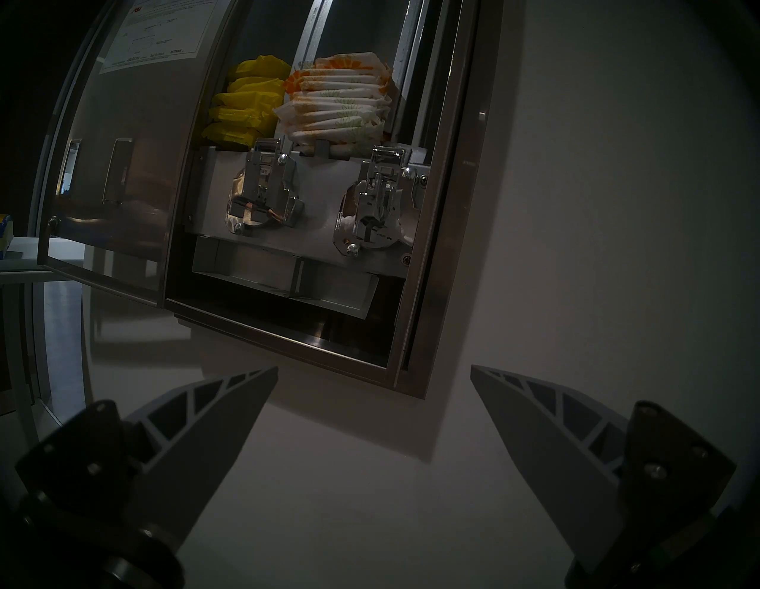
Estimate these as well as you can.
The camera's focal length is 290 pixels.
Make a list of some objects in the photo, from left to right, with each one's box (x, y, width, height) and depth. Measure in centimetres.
- metal vending machine: [37, 0, 465, 398]; 27.5 cm
- yellow wrapped packet: [202, 122, 60, 27]; 30.8 cm
- yellow wrapped packet: [209, 106, 69, 31]; 28.7 cm
- yellow wrapped packet: [212, 91, 72, 19]; 28.5 cm
- yellow wrapped packet: [227, 55, 64, 26]; 28.3 cm
- yellow wrapped packet: [227, 77, 58, 19]; 28.4 cm

